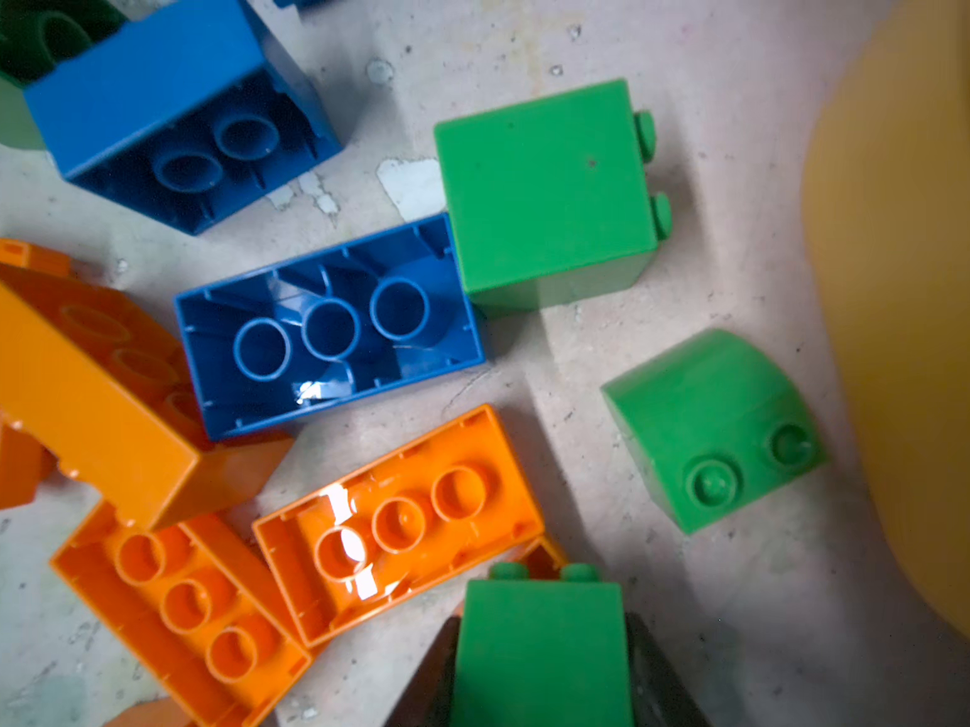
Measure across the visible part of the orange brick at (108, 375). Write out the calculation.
Actual span ≈ 3.9 cm
Edges: (47, 446), (155, 322)
Apparent span = √((155 − 47)² + (446 − 322)²) = 164 px
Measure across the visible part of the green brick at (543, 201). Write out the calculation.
Actual span ≈ 3.8 cm
Edges: (452, 222), (645, 179)
Apparent span = √((645 − 452)² + (222 − 179)²) = 198 px
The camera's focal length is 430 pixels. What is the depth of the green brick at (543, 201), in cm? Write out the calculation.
Distance = focal length × actual span ÷ apparent span = 430 × 3.8 ÷ 198 = 8.3 cm
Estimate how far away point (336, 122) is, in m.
0.116
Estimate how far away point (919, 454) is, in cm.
8.1
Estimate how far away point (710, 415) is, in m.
0.085
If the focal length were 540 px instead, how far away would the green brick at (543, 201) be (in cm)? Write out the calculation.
Distance = focal length × actual span ÷ apparent span = 540 × 3.8 ÷ 198 = 10.4 cm
